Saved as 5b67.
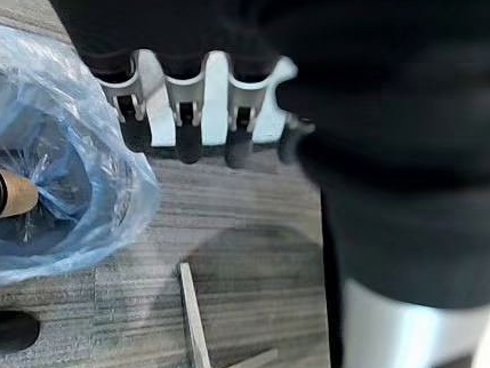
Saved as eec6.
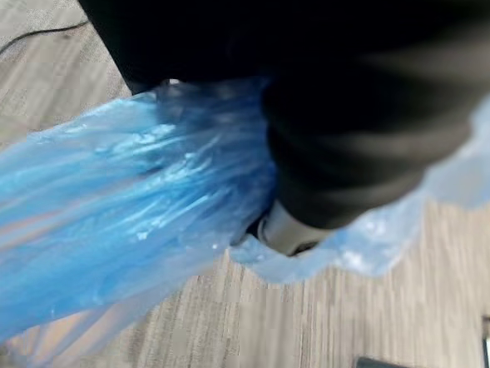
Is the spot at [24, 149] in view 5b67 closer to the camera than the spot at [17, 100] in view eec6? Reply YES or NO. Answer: YES
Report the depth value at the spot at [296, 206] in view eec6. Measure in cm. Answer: 8.2
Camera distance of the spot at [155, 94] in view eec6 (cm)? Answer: 9.1
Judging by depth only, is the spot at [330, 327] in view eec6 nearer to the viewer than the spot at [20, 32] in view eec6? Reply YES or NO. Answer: NO
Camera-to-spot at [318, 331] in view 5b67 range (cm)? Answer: 90.2
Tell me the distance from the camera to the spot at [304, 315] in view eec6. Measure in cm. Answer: 110.4
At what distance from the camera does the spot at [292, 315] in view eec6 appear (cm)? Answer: 108.4
